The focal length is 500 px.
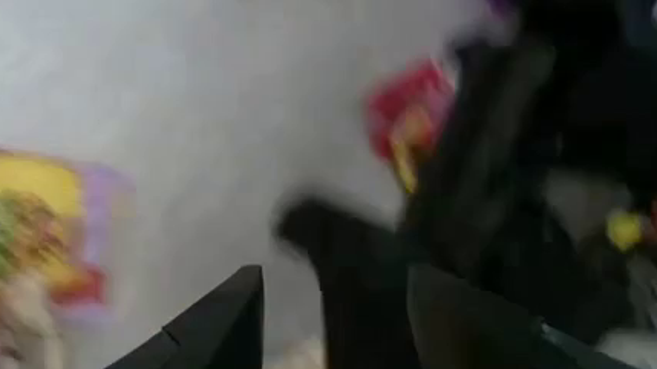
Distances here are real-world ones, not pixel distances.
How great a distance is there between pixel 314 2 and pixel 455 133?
0.587 ft

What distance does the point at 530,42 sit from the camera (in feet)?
0.781

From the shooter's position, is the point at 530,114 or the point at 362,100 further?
the point at 362,100

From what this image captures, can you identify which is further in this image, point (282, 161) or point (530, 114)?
point (282, 161)

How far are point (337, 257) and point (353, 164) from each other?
21.0 centimetres

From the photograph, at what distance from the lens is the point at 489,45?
0.813ft

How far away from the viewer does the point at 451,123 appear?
0.245m

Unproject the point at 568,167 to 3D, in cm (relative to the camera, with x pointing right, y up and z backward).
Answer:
(10.7, 0.7, -23.0)

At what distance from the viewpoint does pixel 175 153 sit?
0.280m

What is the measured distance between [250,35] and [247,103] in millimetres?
44

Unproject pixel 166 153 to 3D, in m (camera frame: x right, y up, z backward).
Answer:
(-0.092, 0.017, -0.276)

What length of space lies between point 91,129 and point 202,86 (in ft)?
0.242

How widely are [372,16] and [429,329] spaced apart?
0.360m

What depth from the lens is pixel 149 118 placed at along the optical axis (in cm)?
26.9

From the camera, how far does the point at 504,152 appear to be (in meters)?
0.232

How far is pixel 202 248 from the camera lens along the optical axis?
290mm

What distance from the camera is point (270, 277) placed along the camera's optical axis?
0.327 meters

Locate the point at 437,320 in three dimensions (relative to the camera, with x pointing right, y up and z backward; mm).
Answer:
(19, -24, -89)

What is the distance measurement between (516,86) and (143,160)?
0.191 meters

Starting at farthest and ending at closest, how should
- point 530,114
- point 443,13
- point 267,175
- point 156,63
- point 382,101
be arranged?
point 443,13
point 382,101
point 267,175
point 156,63
point 530,114

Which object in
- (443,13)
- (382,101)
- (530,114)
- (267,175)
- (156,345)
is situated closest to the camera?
(156,345)

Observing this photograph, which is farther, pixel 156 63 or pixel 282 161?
pixel 282 161

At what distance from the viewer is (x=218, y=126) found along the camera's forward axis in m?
0.301
